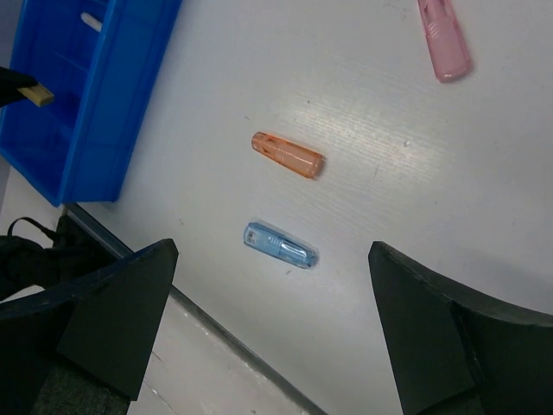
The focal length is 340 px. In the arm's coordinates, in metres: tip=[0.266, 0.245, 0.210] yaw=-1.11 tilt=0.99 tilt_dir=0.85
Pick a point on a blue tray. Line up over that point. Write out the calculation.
Blue tray: at (72, 146)
Going straight down, the gripper lands at: (383, 228)
Offset right in the image ≈ -0.346 m
Offset up in the image ≈ 0.094 m
Image right, in the arm's axes = (cos(yaw), sin(yaw)) = (cos(-1.11), sin(-1.11)) = (0.445, -0.896)
Image up, in the arm's axes = (-sin(yaw), cos(yaw)) = (0.896, 0.445)
Move = offset right · image right + offset up · image up = -0.346 · (0.445, -0.896) + 0.094 · (0.896, 0.445) = (-0.070, 0.352) m
New position = tip + move = (0.266, 0.245) + (-0.070, 0.352) = (0.196, 0.597) m
Distance to move = √((-0.070)² + 0.352²) = 0.359 m
Lined up already (within 0.02 m)? 0.359 ≥ 0.02, so no
